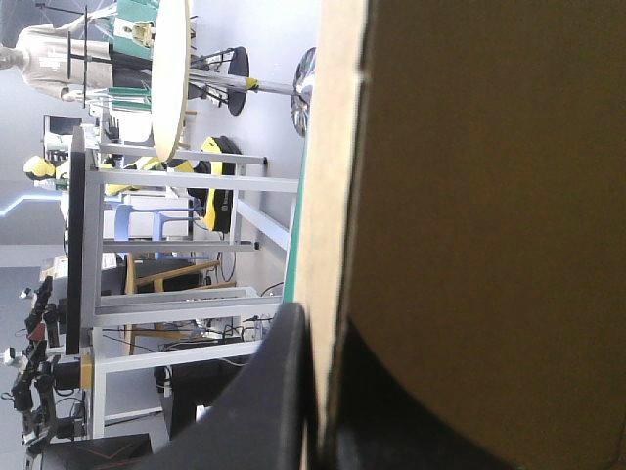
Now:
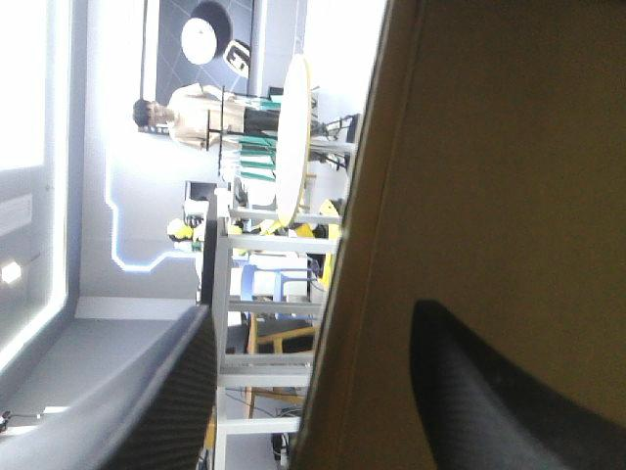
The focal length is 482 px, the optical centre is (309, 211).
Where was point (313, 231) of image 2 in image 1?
[194, 168]
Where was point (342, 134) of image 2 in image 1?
[224, 67]
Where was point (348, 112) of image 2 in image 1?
[230, 44]
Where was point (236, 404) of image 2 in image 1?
[115, 344]
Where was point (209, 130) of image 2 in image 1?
[71, 56]
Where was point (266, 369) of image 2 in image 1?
[147, 306]
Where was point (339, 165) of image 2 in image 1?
[222, 102]
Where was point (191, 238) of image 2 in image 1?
[53, 176]
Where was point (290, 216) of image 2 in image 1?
[168, 150]
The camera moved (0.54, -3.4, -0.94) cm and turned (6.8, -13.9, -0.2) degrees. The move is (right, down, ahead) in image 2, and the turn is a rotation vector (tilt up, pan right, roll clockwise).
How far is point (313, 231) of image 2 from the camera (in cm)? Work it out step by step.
In image 1: (194, 168)
Lens distortion: small
With the camera's turn undone = (194, 168) rotated by (-6.8, 13.9, 0.2) degrees = (313, 226)
Shift in y = 226 - 231 = -5 px, too small to triangulate
Estimated depth ~ 364.0 cm
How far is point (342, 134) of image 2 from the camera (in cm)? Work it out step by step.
In image 1: (224, 67)
Lens distortion: small
With the camera's turn undone = (224, 67) rotated by (-6.8, 13.9, 0.2) degrees = (343, 129)
Shift in y = 129 - 134 = -5 px, too small to triangulate
Estimated depth ~ 385.2 cm
